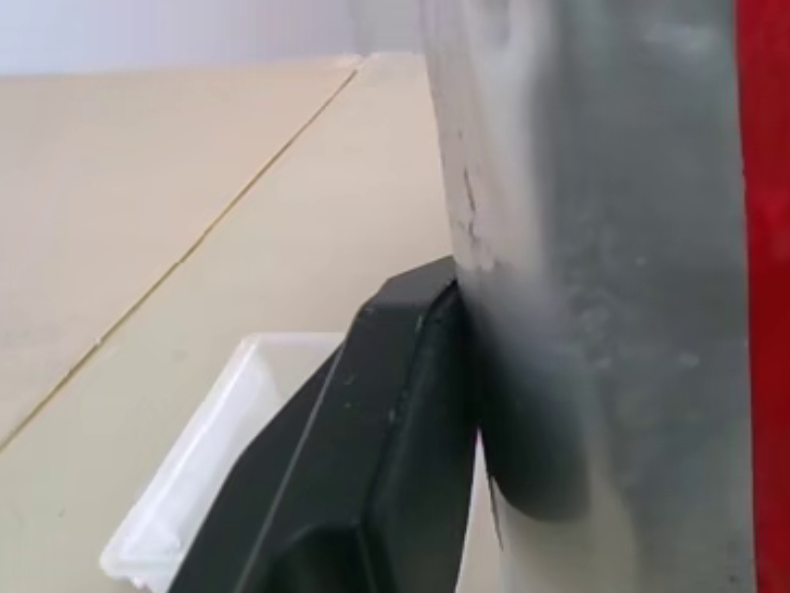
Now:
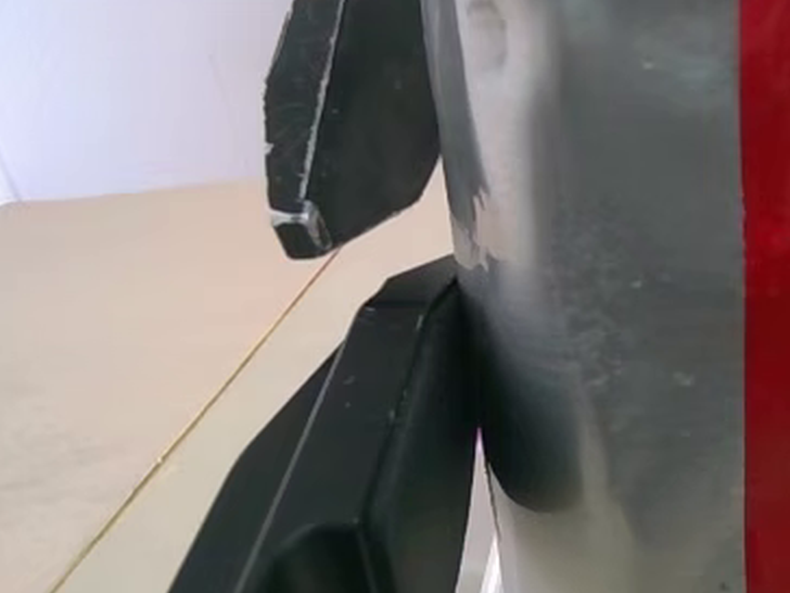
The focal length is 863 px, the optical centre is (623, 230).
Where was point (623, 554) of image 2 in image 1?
moved
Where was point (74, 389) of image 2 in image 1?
[4, 269]
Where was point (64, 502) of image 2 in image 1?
out of view
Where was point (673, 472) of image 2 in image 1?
moved
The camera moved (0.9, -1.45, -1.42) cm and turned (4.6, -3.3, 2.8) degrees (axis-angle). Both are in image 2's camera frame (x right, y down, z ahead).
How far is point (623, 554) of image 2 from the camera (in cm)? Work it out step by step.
In image 1: it moved, so can't triangulate
Depth by eye ≈ 7.7 cm
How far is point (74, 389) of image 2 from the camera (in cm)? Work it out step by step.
In image 1: (4, 269)
Lens distortion: too large to triangulate
Depth by eye ≈ 40.8 cm
